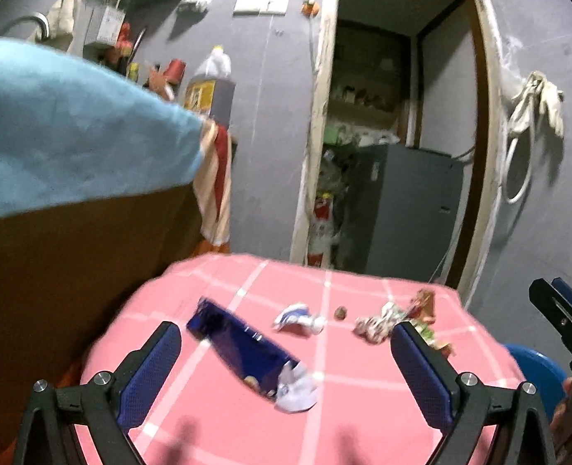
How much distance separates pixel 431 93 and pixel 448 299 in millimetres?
1753

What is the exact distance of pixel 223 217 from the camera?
1.977ft

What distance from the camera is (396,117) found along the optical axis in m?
1.83

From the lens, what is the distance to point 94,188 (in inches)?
6.54

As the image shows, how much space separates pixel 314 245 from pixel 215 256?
52.99 inches

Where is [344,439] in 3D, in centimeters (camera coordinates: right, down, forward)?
(4.2, 14.3, 13.0)

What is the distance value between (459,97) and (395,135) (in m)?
0.76

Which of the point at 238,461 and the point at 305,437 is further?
the point at 305,437

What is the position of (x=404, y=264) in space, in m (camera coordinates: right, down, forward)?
(0.603, 0.156, 1.189)

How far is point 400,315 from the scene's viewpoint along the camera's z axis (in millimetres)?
297

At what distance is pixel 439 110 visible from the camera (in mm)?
1346

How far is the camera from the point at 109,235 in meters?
0.21

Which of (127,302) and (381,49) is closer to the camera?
(127,302)

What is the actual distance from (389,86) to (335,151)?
86.7 cm

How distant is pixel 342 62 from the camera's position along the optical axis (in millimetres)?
1741

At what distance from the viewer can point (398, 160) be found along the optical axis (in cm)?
105.4

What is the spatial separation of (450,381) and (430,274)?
1370mm

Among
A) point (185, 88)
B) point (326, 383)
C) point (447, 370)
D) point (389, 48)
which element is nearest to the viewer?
point (447, 370)

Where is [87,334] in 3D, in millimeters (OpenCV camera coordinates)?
(-202, 98, 184)

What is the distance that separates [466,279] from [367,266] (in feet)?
1.60

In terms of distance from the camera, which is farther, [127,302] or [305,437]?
[127,302]

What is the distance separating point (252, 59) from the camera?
64.8cm

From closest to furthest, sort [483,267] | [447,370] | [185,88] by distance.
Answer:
1. [447,370]
2. [185,88]
3. [483,267]
